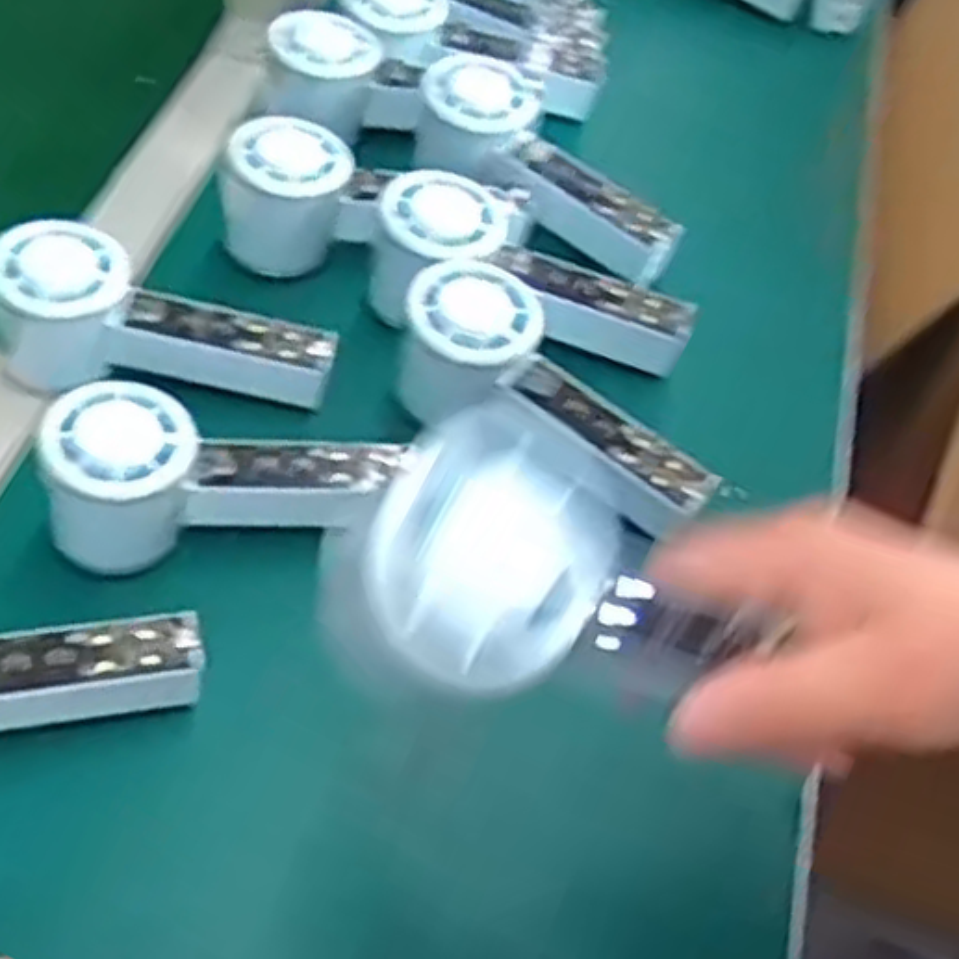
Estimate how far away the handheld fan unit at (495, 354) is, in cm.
55.2
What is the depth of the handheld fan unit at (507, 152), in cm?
65.8
